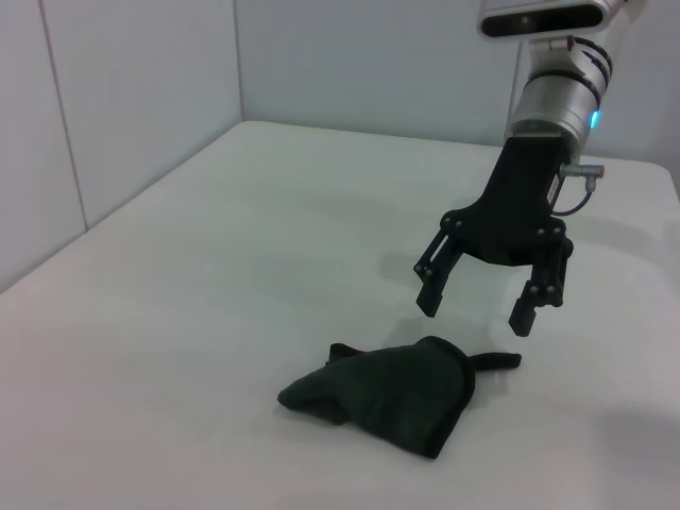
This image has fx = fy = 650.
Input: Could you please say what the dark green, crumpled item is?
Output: It is a piece of cloth.
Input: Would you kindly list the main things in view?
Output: Robot arm, dark cloth, white table, pale wall panels
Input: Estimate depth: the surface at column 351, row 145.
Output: ~90.3 cm
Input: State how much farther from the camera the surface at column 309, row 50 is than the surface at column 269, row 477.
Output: ~49.3 cm
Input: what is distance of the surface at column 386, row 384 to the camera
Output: ~44.2 cm
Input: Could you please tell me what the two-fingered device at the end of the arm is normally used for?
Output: Gripping and picking up objects
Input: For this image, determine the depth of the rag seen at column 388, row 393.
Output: ~44.0 cm
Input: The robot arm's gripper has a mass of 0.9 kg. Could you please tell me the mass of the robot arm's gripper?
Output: The gripper has a mass of 0.9 kg.
